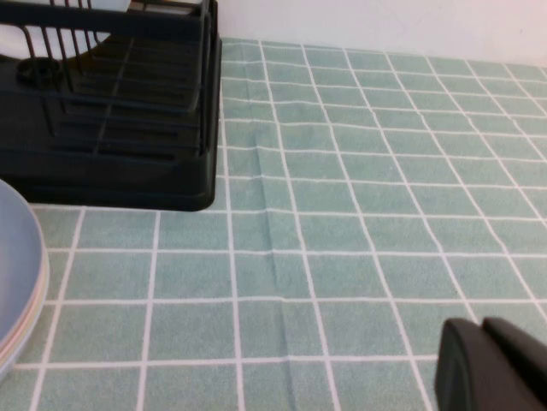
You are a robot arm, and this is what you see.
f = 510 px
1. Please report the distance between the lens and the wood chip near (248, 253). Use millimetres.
No wood chip in view, so I can't say.
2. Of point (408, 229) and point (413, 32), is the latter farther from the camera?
yep
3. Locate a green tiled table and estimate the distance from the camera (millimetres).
(359, 214), 395 millimeters
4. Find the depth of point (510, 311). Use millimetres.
The camera is separated from point (510, 311) by 340 millimeters.
